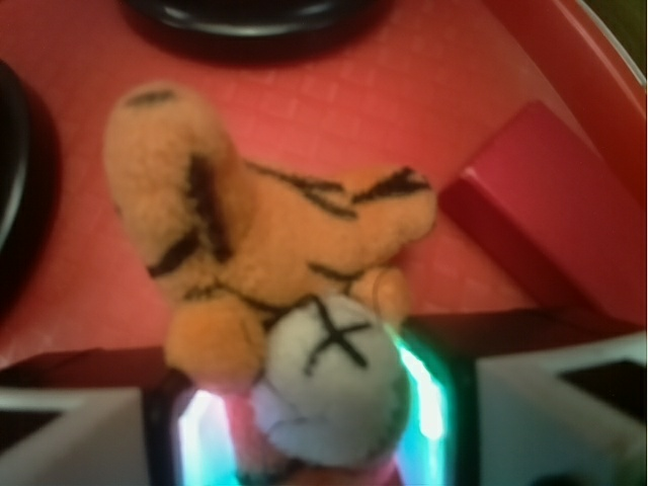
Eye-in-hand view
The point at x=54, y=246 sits 74 millimetres from the camera.
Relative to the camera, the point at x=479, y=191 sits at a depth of 69 millimetres.
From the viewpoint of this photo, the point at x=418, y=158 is 86 millimetres away.
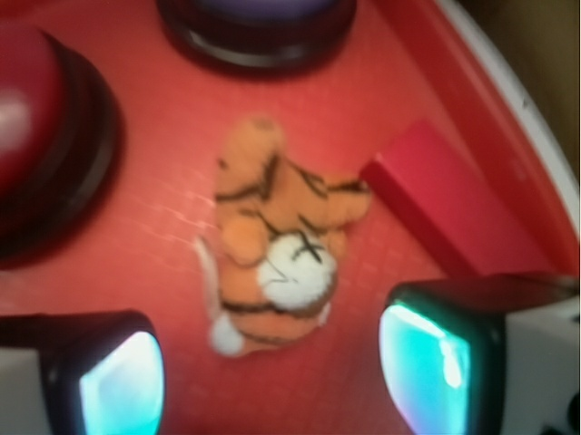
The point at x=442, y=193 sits 105 millimetres from the camera.
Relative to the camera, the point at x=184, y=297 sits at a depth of 101 millimetres.
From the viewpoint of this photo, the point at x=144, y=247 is 103 millimetres away.
